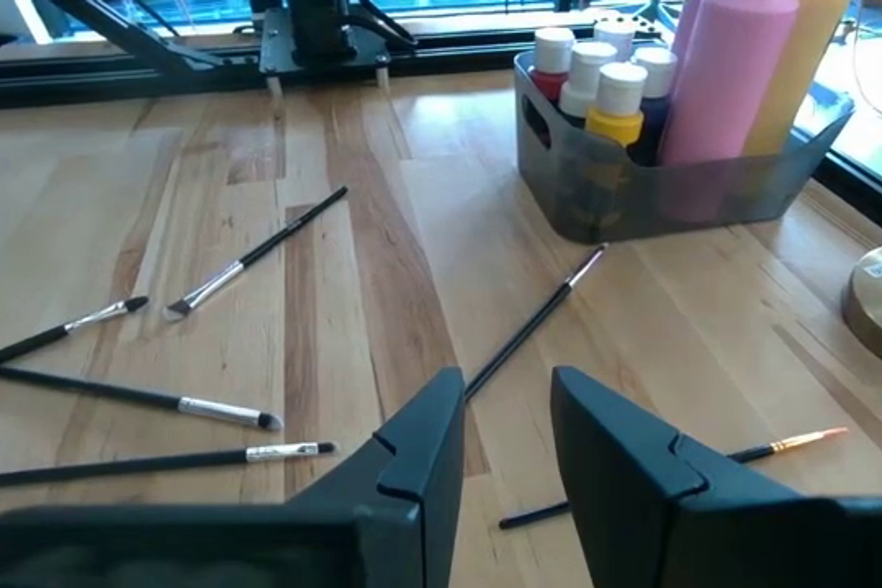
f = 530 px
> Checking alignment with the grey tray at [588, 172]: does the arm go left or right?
Right.
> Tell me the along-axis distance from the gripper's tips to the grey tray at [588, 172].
8.8 inches.
